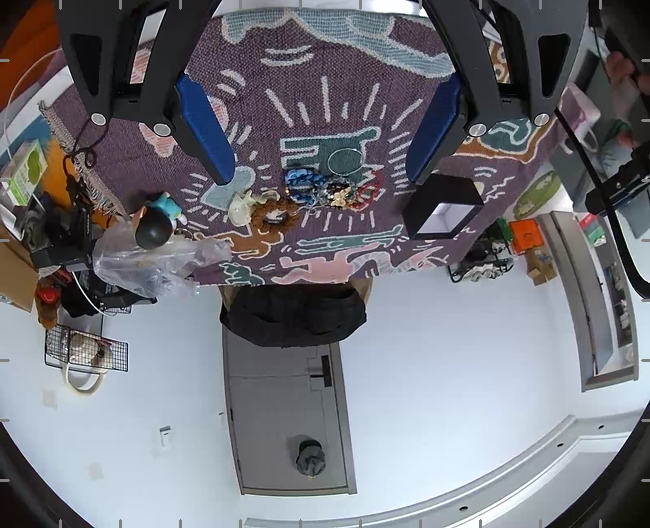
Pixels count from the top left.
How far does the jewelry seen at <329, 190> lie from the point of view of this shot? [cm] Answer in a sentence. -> It's roughly 36.8 cm from the lens.
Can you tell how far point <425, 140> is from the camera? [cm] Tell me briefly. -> Around 8.9 cm.
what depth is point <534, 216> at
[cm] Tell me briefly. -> Approximately 199.4 cm.
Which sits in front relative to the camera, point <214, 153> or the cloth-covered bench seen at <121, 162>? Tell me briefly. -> point <214, 153>
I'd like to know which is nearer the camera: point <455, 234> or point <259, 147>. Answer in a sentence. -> The nearer one is point <259, 147>.
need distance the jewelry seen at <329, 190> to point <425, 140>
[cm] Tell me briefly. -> Around 28.4 cm, point to point.
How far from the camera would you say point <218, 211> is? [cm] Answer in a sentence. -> I'd say 39.2 cm.
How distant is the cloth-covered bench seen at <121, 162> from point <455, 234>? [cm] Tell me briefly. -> ~58.0 cm
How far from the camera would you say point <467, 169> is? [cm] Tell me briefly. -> 35.7 cm.
